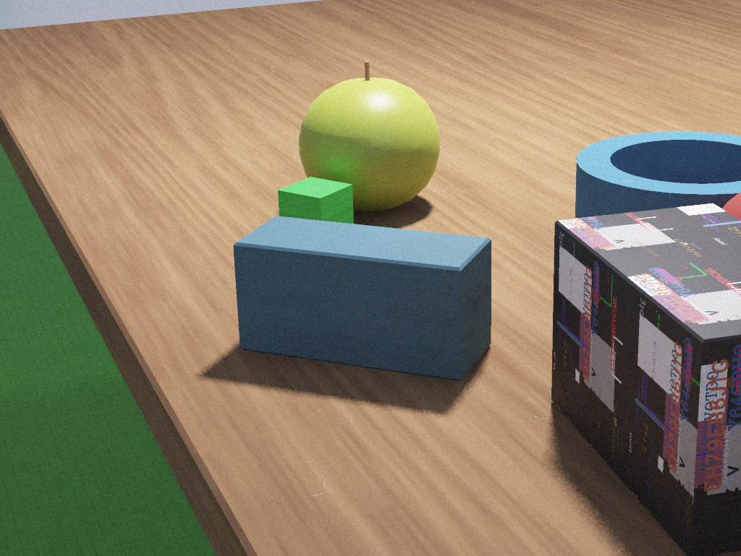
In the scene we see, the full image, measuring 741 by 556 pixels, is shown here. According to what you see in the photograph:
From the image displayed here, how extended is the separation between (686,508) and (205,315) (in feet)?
0.878

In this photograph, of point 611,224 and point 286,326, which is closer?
point 611,224

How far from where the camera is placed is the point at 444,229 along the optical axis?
722mm

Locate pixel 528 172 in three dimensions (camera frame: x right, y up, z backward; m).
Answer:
(0.093, 0.062, -0.815)

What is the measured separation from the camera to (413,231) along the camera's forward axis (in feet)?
1.876

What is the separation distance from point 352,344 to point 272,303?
0.038 m

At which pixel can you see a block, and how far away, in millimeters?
[365, 295], 549 millimeters

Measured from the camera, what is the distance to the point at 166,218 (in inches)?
29.60

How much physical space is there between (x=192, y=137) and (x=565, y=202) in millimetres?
277

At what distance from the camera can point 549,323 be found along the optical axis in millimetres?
599

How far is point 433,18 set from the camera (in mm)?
1297

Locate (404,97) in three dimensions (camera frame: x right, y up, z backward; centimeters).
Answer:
(1.8, 9.4, -72.6)

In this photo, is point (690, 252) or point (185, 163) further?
point (185, 163)

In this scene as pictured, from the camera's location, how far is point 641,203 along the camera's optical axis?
618mm

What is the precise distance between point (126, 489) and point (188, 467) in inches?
65.23

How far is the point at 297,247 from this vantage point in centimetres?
55.7

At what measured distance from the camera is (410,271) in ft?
1.764

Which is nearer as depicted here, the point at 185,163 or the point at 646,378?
the point at 646,378
